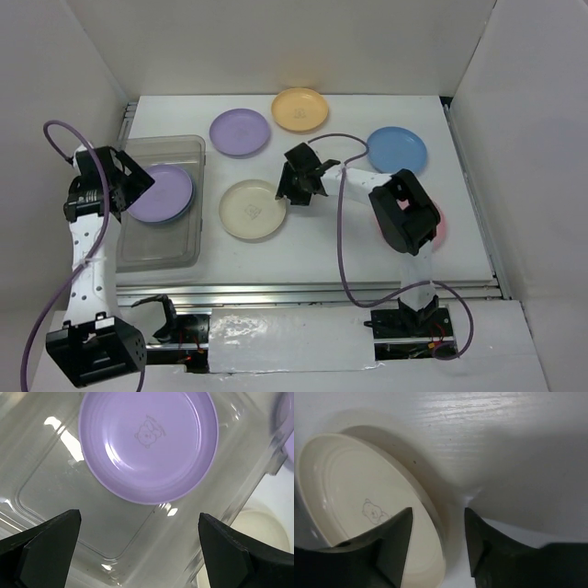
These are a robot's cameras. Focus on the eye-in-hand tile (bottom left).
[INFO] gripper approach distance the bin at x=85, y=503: 0.108 m.
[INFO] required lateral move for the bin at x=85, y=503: Left.
